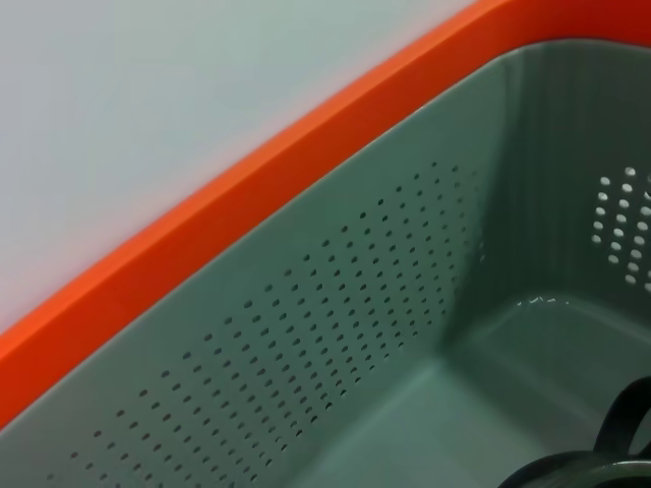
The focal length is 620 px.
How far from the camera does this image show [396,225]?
27.0 centimetres

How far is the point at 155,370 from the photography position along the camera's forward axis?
223mm

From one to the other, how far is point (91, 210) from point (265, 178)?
5.8 cm

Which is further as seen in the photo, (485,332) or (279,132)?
(485,332)

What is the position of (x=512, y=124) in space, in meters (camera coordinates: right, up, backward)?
(0.086, 0.055, -0.276)

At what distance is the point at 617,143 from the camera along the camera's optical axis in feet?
0.88

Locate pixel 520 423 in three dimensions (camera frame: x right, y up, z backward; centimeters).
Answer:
(10.4, -9.1, -32.2)

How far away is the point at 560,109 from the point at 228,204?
0.15 meters

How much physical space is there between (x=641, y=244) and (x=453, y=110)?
122 mm

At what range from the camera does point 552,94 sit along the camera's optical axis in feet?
0.86

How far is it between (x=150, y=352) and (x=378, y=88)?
124 millimetres

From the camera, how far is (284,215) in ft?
0.74

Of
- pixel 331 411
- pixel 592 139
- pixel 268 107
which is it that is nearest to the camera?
pixel 268 107

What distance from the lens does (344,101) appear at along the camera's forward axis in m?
0.22

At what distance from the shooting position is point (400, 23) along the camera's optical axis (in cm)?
22.7

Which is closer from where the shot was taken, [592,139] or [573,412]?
[592,139]

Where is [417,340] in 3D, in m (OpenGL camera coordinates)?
(0.053, -0.050, -0.333)

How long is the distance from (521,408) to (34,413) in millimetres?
236

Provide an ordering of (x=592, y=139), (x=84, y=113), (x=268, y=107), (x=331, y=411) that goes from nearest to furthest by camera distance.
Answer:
(x=84, y=113), (x=268, y=107), (x=592, y=139), (x=331, y=411)

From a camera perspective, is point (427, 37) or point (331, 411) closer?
point (427, 37)

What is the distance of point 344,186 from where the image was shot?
0.24m

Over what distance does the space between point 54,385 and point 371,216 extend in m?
0.13

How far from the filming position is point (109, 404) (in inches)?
8.57
